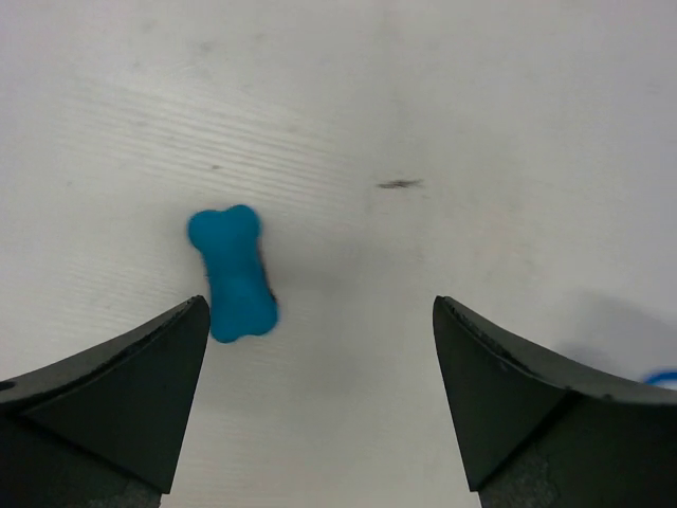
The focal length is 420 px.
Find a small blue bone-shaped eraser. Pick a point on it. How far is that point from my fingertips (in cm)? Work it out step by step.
Where the fingertips would meet: pixel (322, 306), depth ≈ 14.9 cm
Small blue bone-shaped eraser: pixel (224, 235), depth ≈ 21.6 cm
Forward = object depth − fingertip depth = 21.6 − 14.9 = 6.7 cm
Right of the fingertips ≈ -5.3 cm
Down from the fingertips ≈ -2.9 cm
Distance = √(forward² + right² + down²) = √(6.7² + (-5.3)² + (-2.9)²) = 9.0 cm
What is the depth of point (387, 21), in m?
0.243
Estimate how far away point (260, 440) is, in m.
0.258
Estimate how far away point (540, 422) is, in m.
0.072
